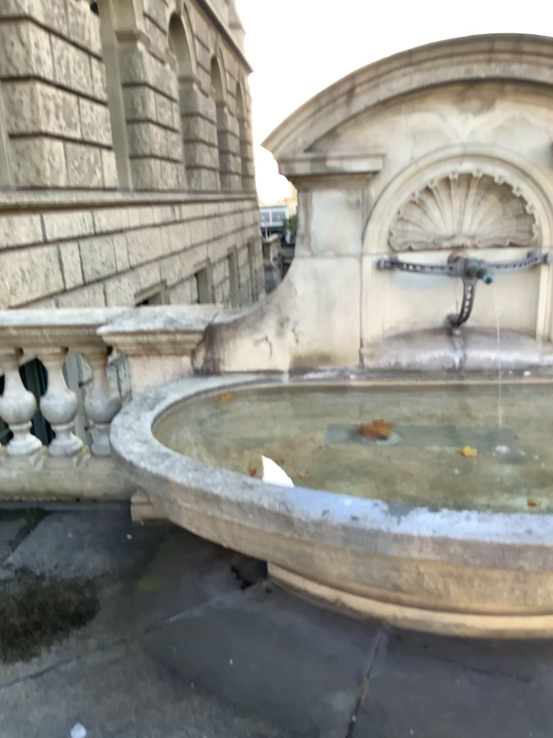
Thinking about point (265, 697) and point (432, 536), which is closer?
point (432, 536)

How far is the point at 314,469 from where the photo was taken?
2.84 metres

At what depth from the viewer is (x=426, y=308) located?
294 centimetres

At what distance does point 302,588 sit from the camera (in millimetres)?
2529

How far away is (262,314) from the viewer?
2.96 metres

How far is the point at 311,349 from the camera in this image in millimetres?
2947

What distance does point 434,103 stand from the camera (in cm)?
259

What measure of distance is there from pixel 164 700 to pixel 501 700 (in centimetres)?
111

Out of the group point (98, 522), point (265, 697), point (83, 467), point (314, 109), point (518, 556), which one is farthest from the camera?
point (83, 467)

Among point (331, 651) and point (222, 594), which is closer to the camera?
point (331, 651)

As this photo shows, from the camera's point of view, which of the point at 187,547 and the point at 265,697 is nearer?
the point at 265,697

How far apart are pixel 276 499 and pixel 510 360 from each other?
5.21 ft

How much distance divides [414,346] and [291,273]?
70 centimetres

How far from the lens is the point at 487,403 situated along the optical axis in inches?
115

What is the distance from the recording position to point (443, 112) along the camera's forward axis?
2.60m

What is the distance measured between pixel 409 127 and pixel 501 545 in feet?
6.05

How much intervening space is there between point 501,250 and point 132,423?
183cm

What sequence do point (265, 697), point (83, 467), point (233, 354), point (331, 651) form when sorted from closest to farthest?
point (265, 697)
point (331, 651)
point (233, 354)
point (83, 467)

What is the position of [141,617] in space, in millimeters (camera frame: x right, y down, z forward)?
(-544, 1037, 2445)

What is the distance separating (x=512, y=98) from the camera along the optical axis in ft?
8.30

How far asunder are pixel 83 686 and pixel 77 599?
51 cm

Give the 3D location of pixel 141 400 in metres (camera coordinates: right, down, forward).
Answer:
(-0.59, 0.18, 2.66)

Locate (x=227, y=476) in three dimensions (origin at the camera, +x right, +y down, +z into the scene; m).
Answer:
(-0.15, 0.36, 1.90)
